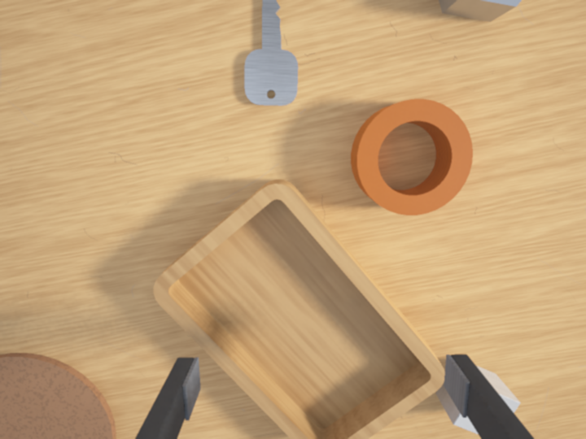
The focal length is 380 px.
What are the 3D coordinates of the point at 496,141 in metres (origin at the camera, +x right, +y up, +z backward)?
(0.097, 0.037, -0.181)

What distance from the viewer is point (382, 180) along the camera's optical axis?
16.6 cm

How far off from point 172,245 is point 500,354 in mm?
183

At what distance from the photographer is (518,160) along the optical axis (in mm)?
183

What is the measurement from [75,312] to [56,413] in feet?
0.20

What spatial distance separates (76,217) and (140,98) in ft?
0.22

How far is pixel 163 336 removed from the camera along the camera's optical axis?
20.3 cm

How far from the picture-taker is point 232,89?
0.18m

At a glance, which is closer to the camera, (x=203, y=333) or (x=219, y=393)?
(x=203, y=333)

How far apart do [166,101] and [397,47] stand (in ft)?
0.36

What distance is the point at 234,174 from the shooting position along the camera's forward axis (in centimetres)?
18.5

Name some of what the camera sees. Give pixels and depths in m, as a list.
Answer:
- tray (299,320): 0.197 m
- key (271,64): 0.171 m
- coaster (50,401): 0.206 m

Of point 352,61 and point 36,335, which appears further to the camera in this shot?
point 36,335

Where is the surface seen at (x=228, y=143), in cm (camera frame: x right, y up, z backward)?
(-3.1, 3.6, -18.2)

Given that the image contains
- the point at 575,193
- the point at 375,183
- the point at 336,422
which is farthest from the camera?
the point at 336,422

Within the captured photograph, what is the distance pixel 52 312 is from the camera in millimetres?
200

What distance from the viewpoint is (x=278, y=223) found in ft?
0.61

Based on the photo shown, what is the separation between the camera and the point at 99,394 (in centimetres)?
20.8
